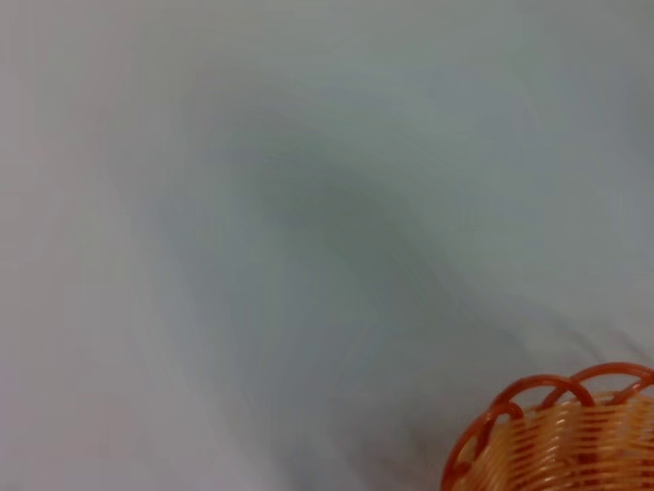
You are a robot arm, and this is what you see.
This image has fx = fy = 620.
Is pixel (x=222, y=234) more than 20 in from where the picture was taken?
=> no
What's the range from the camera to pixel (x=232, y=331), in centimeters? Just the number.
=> 23.9
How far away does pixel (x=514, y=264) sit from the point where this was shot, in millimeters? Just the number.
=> 279
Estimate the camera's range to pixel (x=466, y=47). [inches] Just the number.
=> 13.7
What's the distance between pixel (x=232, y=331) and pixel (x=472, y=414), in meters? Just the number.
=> 0.097
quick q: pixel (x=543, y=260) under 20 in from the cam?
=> yes
